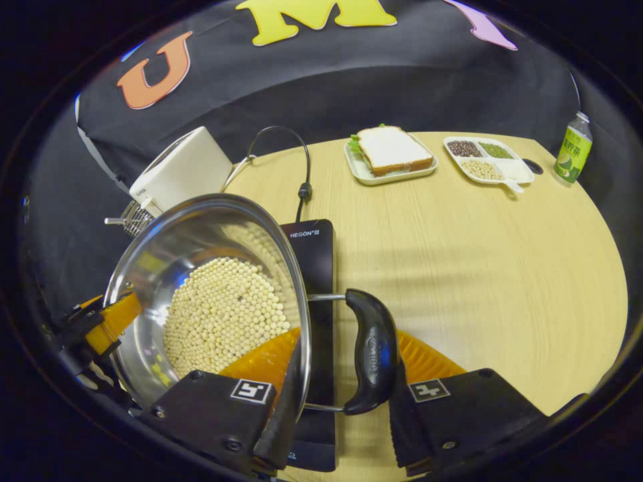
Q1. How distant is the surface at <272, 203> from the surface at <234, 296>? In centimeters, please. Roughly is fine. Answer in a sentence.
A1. As the crow flies, the surface at <234, 296> to the surface at <272, 203> is 22 centimeters.

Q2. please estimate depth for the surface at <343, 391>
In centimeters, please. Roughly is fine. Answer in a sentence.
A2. The surface at <343, 391> has a depth from the camera of 16 centimeters.

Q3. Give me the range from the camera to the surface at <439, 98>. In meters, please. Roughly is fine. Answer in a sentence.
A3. In this image, the depth of the surface at <439, 98> is roughly 0.39 meters.

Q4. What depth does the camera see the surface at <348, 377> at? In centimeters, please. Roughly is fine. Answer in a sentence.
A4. From the viewpoint of this photo, the surface at <348, 377> is 17 centimeters away.

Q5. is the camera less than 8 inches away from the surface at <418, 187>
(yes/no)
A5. no

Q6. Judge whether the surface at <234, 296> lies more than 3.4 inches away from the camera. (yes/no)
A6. yes

